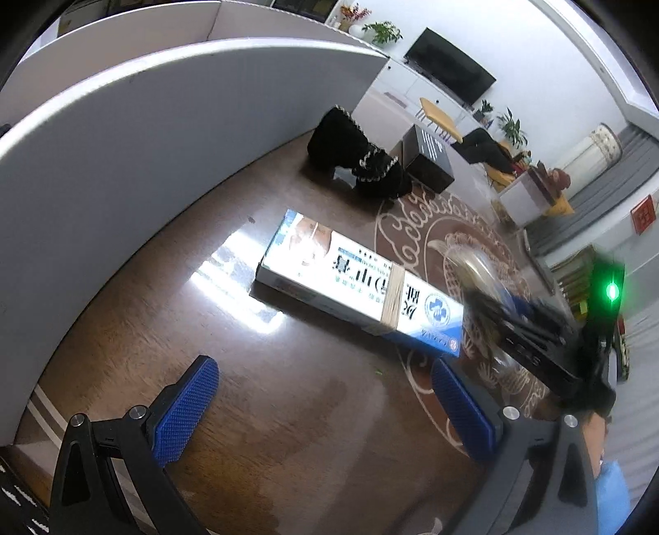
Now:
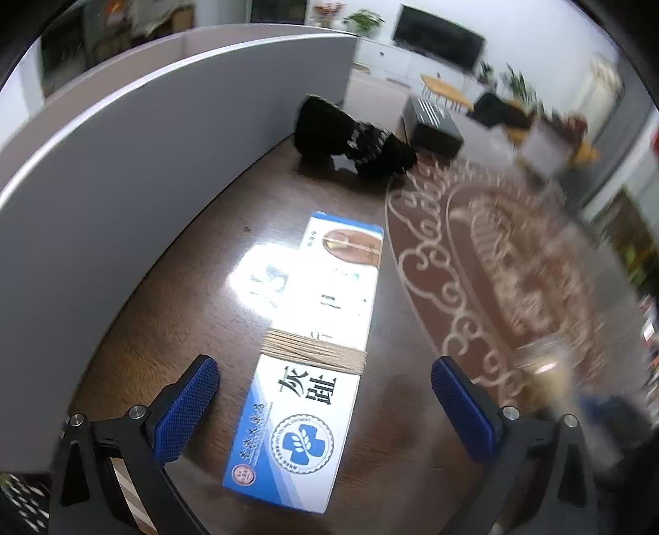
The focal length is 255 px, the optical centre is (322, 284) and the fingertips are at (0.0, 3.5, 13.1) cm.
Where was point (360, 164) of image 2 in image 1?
[362, 181]
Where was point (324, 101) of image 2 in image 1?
[348, 116]
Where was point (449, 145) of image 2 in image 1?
[441, 180]
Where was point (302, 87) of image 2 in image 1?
[322, 94]
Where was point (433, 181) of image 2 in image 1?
[418, 209]
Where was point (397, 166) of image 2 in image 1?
[394, 192]
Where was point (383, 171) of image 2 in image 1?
[379, 193]
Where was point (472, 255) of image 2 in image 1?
[441, 283]
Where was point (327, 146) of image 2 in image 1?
[339, 159]
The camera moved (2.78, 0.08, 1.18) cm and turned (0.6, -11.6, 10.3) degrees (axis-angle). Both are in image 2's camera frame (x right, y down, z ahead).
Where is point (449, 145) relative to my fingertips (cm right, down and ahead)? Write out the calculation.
In image 1: (441, 180)
Lens distortion: too large to triangulate
Estimated depth ≈ 22.4 cm
Right of the camera ≈ 14.1 cm
Down from the camera ≈ -15.4 cm
From the fingertips = (right, down, depth) − fingertips = (14.1, -15.4, 22.4) − (0.0, 3.5, 13.1) = (14.1, -18.9, 9.3) cm
Would the fingertips close on that exact spot? no
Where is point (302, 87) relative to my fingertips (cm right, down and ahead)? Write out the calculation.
In image 1: (322, 94)
Lens distortion: large, but it has little effect on this depth
Without the rotation = (322, 94) rotated by (-0.6, 11.6, -10.3) degrees = (340, 95)
Disparity in x = 340 − 302 = 38 px
Pixels from centre = 340 − 322 = 18 px
Depth = (focal length × move right − pixels from centre × move ahead) ÷ disparity = (255 × 2.78 − 18 × 1.18) ÷ 38 = (708.9 − 21.24) ÷ 38 = 687.66 ÷ 38 = 18.1 cm
Right of the camera ≈ -1.8 cm
Down from the camera ≈ -18.1 cm
From the fingertips = (right, down, depth) − fingertips = (-1.8, -18.1, 18.1) − (0.0, 3.5, 13.1) = (-1.8, -21.6, 5.0) cm
Would the fingertips close on that exact spot? no
